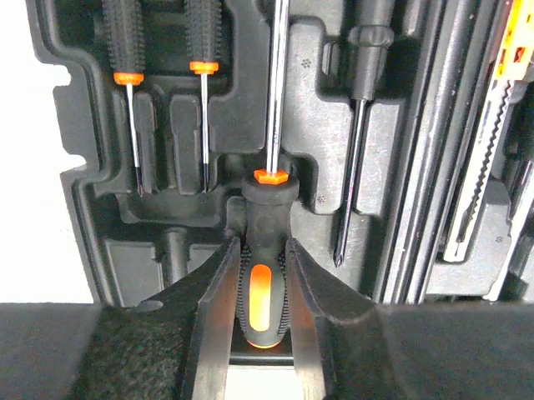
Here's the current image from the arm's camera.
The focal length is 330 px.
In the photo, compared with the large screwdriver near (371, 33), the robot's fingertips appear lower.
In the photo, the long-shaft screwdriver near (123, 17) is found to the left of the gripper.
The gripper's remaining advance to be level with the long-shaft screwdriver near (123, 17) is 4.4 cm.
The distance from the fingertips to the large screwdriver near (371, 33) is 9.6 cm.
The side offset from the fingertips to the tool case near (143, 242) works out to 5.5 cm to the left.
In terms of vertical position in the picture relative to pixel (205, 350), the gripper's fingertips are further up.
